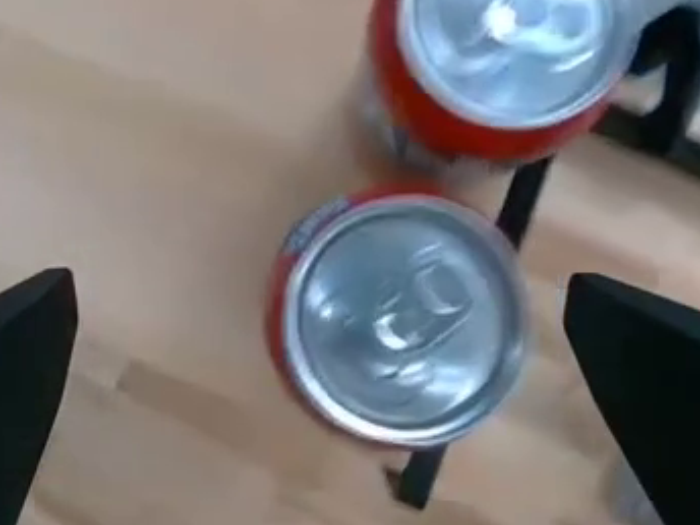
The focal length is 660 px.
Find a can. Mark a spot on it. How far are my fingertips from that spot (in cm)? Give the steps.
Where the fingertips would meet: at (340, 296), depth ≈ 10.9 cm
Can: at (395, 314), depth ≈ 14.5 cm
Ahead = object depth - fingertip depth = 14.5 - 10.9 = 3.6 cm
Right of the fingertips ≈ 1.6 cm
Down from the fingertips ≈ 1.0 cm
Straight-line distance = √(ahead² + right² + down²) = √(3.6² + 1.6² + 1.0²) = 4.1 cm
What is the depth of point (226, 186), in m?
0.273
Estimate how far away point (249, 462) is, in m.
0.402
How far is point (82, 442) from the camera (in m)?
0.408
